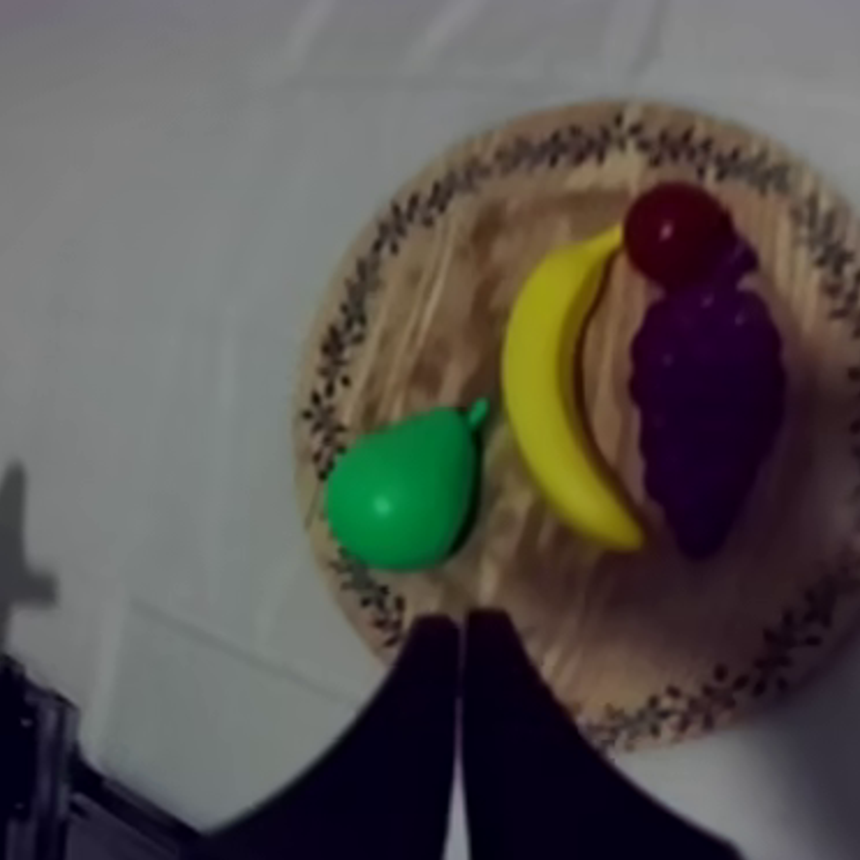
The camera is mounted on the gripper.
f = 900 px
Let's figure out how wide the pear is.
Answer:
0.069 m
Can you tell how far the pear is from the camera?
Answer:
0.392 m
Distance of the board at x=431, y=301 relative to the pear at x=405, y=491?
Answer:
0.114 m
Can you tell how far the board is from the camera?
Answer:
0.457 m
